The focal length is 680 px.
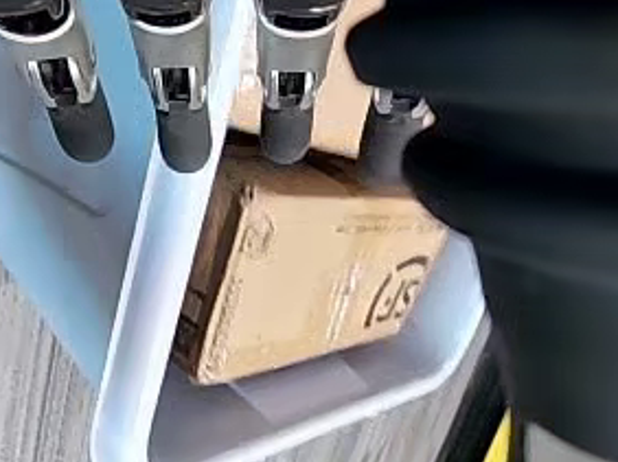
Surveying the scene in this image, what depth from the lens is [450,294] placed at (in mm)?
572

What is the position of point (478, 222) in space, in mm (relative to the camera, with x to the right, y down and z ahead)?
(16, -1, 69)

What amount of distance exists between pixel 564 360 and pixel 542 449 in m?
0.013

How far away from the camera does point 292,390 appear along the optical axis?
451 mm

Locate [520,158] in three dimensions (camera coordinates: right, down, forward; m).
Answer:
(0.019, -0.006, 0.066)

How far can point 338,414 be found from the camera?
460 mm

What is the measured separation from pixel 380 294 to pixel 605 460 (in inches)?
17.40

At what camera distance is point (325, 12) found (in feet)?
0.422

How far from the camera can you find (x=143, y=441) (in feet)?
1.038

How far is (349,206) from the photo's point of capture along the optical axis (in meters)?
0.447

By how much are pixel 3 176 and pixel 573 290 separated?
0.440 m

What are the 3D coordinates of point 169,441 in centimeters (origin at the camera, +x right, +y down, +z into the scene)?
(-7.5, 11.4, 35.5)

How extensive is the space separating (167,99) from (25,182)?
30.5 cm

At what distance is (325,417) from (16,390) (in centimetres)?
49.6

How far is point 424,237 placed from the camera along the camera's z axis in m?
0.528

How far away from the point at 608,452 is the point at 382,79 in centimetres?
4.3

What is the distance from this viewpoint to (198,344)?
397 mm

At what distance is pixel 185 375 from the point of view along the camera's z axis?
404mm
